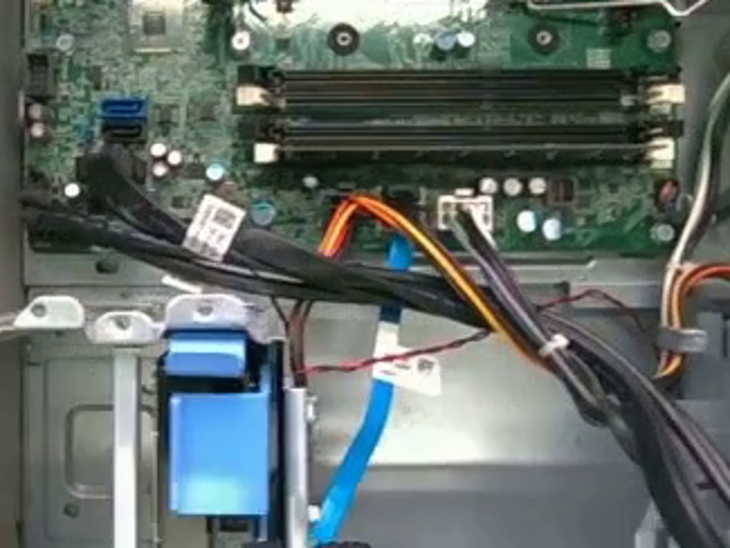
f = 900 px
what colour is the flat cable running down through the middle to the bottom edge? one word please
blue

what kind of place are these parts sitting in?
inside a metal computer case

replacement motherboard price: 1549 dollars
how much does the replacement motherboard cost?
the replacement motherboard costs 1549 dollars.

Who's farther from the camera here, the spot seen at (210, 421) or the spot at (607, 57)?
That would be the spot at (607, 57).

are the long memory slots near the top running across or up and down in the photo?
running across

